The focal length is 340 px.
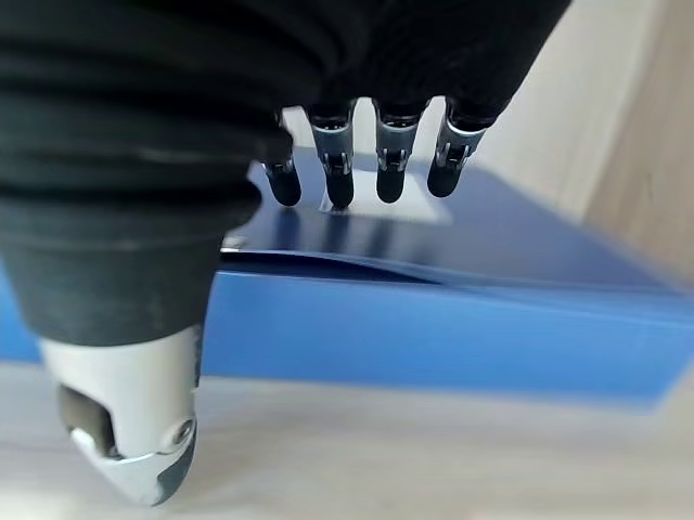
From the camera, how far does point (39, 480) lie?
8.8 centimetres

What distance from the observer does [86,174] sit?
45 mm

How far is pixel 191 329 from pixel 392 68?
0.212ft

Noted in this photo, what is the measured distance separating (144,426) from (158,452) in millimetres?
10

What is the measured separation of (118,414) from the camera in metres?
0.065

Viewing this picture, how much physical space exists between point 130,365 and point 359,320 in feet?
0.271

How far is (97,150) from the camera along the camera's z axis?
44 mm

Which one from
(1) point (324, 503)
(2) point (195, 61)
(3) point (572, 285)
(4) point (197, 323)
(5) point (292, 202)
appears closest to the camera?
(2) point (195, 61)

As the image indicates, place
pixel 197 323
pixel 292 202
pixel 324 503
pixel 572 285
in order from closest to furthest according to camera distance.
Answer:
1. pixel 197 323
2. pixel 324 503
3. pixel 572 285
4. pixel 292 202

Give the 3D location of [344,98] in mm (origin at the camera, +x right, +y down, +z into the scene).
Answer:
(3, -42, 81)

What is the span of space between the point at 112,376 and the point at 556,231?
0.716ft

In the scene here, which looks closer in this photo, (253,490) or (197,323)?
(197,323)

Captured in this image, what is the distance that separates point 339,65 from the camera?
0.061 metres

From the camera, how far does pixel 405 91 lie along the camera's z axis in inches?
3.11

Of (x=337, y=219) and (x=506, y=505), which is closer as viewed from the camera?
(x=506, y=505)

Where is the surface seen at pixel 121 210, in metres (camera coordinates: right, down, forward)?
(-0.029, -0.009, 0.049)

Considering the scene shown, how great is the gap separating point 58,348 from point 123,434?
23mm

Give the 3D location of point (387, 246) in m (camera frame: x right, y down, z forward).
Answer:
(0.024, -0.013, 0.145)

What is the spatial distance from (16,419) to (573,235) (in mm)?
261

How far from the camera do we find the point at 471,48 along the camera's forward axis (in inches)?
2.46

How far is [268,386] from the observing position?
143 millimetres

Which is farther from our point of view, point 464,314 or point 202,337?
point 464,314

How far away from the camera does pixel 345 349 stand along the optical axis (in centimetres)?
13.2
